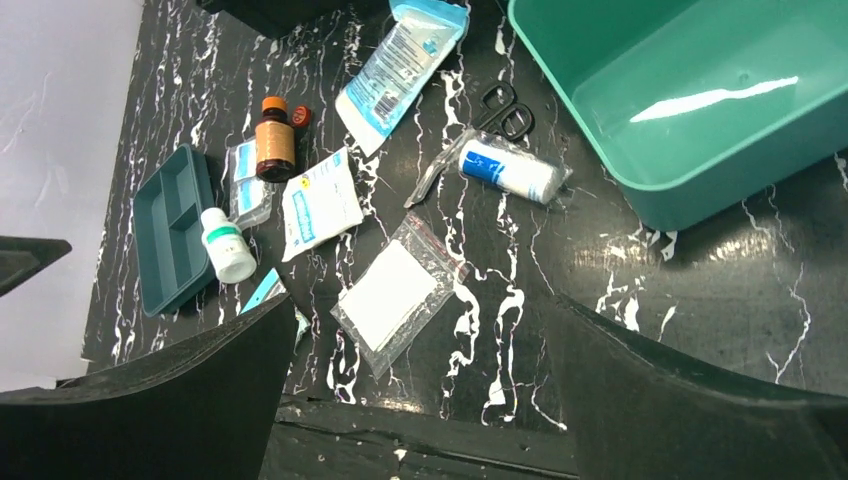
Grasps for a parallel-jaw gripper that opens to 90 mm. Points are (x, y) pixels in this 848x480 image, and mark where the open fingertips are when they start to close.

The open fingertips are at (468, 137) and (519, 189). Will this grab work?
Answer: No

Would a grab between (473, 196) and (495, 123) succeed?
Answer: Yes

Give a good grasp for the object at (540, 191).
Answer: [[487, 192], [517, 141]]

